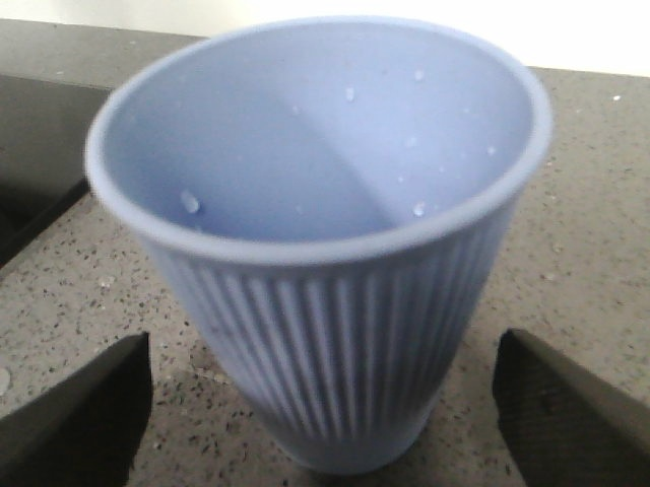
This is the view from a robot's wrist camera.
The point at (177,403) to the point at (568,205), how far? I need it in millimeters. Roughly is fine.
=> 183 mm
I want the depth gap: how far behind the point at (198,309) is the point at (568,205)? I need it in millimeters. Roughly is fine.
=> 140 mm
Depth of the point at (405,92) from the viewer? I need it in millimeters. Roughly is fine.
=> 120 mm
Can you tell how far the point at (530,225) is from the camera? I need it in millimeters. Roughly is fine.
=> 218 mm
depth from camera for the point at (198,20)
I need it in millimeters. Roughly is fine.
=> 395 mm
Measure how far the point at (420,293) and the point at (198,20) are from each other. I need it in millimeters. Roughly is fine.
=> 383 mm
